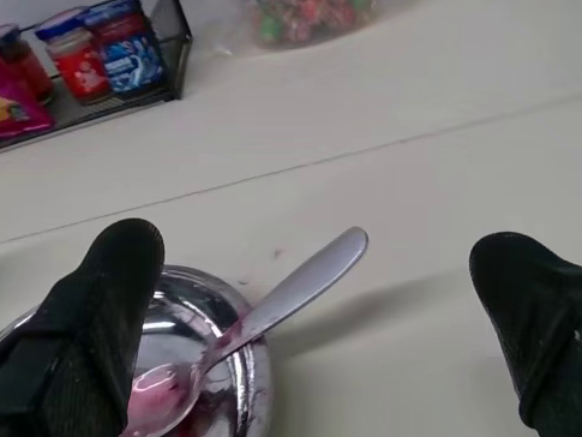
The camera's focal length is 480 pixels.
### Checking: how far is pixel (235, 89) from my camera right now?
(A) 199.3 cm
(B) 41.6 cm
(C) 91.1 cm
B

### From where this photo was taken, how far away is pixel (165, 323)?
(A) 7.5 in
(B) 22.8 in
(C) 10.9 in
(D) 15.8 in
A

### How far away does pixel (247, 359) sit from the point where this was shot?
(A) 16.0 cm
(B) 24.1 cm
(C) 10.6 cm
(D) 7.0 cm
A

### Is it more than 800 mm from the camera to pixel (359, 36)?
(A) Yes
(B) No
B

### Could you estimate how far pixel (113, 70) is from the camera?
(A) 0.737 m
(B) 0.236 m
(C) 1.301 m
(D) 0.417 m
D

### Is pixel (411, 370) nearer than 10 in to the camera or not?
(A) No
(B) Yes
B

